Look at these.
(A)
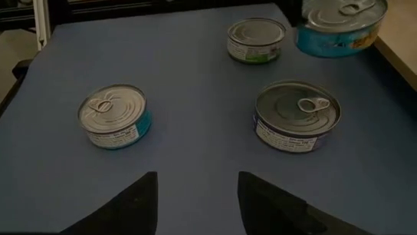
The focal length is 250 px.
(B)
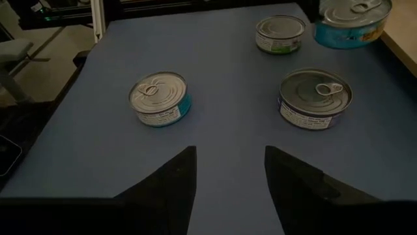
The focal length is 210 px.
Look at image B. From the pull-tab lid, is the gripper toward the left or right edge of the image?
Left
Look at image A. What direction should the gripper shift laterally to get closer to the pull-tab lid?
Right
